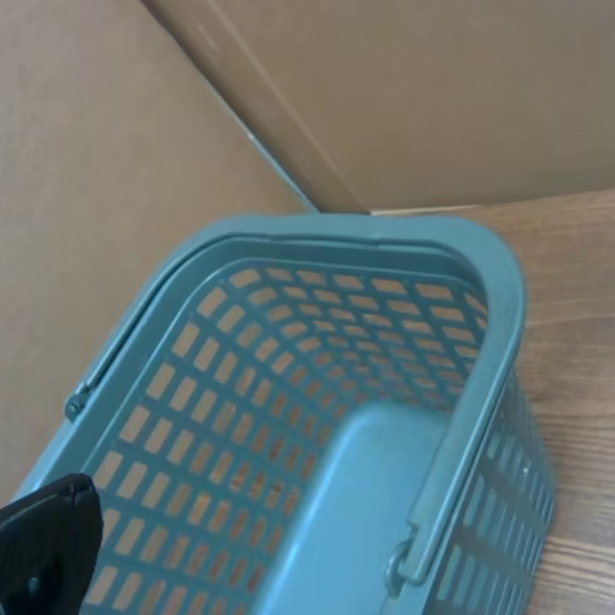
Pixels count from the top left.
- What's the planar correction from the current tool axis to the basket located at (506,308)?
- 2.3 in right / 1.5 in down
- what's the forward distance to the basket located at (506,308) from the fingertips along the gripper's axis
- roughly 6.2 in
